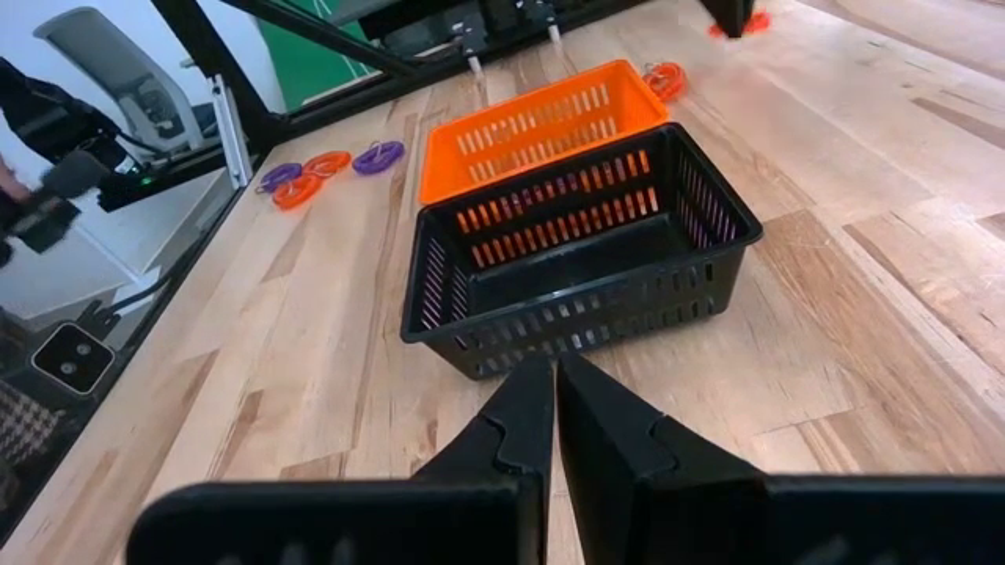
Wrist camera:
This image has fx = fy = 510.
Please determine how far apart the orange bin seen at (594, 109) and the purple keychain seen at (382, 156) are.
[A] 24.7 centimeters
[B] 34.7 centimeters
A

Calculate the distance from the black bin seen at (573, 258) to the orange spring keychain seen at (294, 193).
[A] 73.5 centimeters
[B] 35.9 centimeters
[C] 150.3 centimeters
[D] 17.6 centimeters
B

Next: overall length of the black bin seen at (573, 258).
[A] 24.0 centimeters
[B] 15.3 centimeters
B

